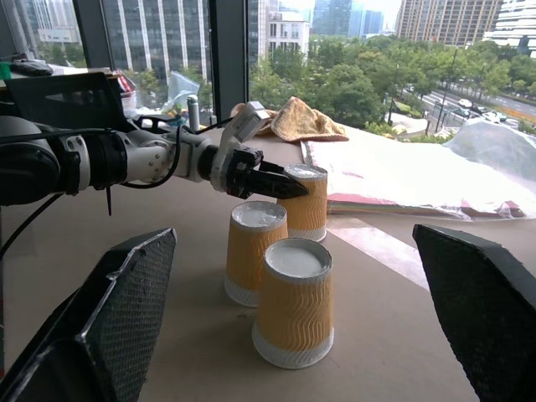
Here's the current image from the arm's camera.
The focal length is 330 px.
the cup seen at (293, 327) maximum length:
10 cm
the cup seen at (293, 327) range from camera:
25 cm
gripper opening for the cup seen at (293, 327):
6 cm
